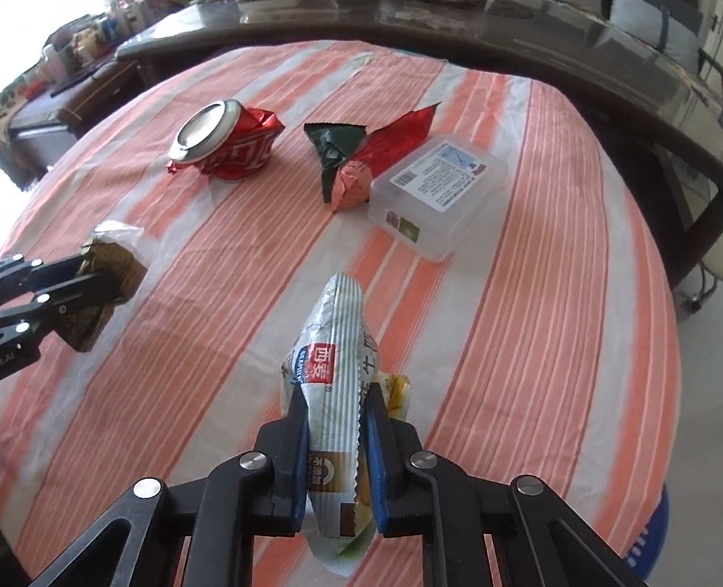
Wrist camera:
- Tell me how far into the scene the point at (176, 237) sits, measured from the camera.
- 224 mm
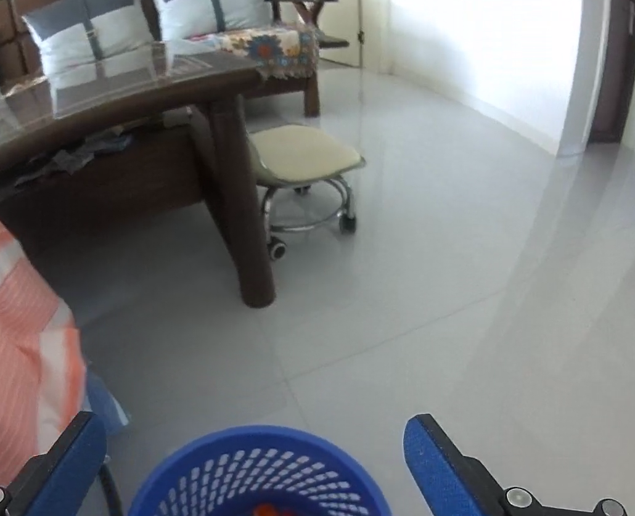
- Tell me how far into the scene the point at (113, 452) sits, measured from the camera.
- 521 mm
